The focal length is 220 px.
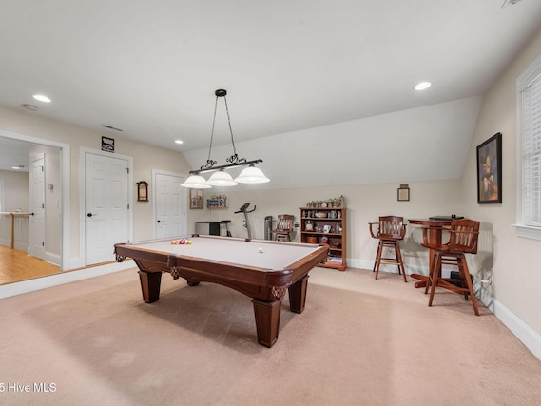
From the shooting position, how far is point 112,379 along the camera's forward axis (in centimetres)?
153

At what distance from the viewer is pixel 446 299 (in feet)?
8.92

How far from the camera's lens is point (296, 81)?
7.89ft

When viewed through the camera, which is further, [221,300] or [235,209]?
[235,209]

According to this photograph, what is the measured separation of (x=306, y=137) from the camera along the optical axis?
13.1ft

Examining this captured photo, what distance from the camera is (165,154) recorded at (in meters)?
5.27

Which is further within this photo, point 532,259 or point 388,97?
point 388,97

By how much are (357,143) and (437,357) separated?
9.81 feet

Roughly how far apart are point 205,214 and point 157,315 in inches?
155

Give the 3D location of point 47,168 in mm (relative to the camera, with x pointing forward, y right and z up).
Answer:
(4358, -4279, 657)

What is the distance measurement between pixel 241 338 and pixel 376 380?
1092 mm

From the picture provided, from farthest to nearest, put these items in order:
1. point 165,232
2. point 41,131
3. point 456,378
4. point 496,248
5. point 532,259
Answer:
point 165,232, point 41,131, point 496,248, point 532,259, point 456,378

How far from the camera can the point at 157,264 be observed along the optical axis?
7.80 feet

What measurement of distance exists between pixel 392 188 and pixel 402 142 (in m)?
0.89

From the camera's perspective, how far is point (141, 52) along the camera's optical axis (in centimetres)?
198

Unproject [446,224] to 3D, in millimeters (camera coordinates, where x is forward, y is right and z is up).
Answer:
(2964, 2364, -293)

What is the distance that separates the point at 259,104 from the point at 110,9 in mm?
1683

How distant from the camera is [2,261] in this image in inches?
171

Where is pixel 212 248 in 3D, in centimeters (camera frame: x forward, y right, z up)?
(260, -67, -53)

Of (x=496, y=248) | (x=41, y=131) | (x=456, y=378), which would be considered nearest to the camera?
(x=456, y=378)

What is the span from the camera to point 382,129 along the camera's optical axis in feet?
11.2

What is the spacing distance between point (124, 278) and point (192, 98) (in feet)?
10.0

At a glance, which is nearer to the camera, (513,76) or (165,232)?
(513,76)
